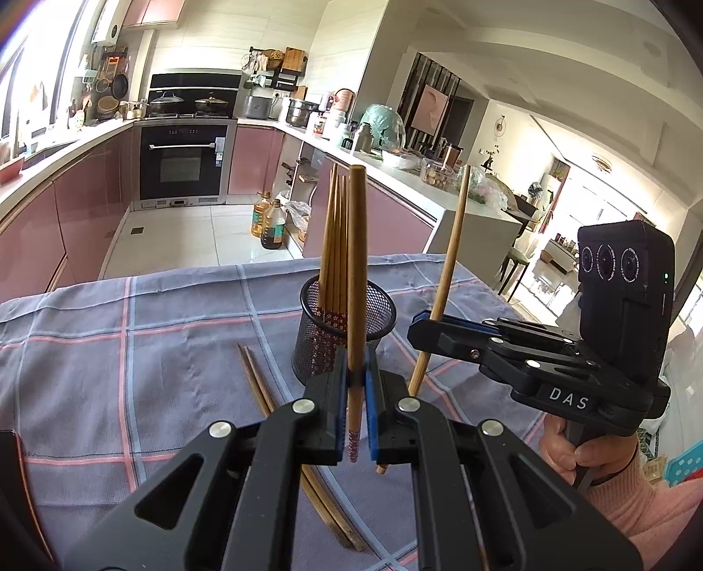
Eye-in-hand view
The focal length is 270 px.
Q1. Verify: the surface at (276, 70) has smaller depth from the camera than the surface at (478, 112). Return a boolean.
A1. True

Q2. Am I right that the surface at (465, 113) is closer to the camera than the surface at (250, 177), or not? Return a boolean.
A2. False

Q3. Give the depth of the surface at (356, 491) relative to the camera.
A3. 0.2 metres.

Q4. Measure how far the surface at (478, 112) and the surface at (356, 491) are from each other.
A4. 5.0 metres.

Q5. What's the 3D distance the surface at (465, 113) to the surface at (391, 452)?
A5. 4.8 metres.

